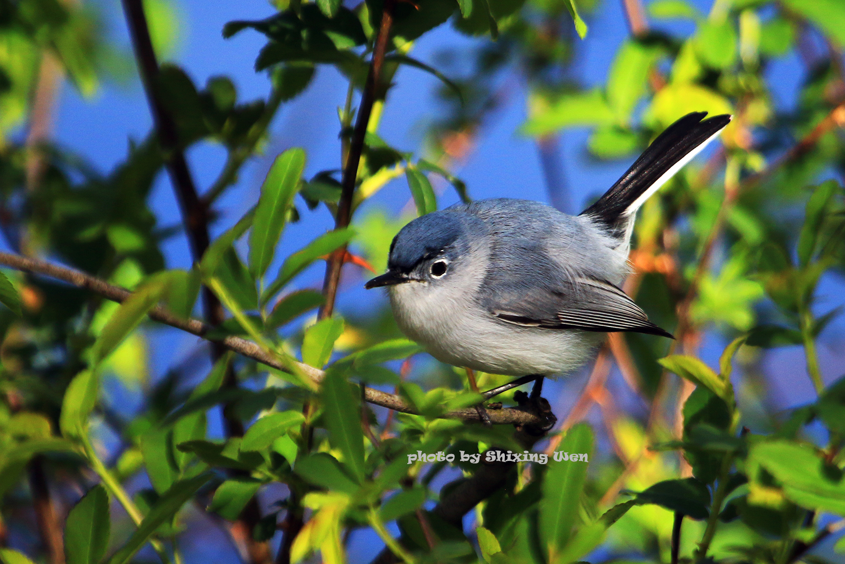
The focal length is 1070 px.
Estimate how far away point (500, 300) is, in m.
0.246
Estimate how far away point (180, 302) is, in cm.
14.8
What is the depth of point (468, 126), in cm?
33.7
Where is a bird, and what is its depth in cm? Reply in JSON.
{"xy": [530, 271], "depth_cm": 24.8}
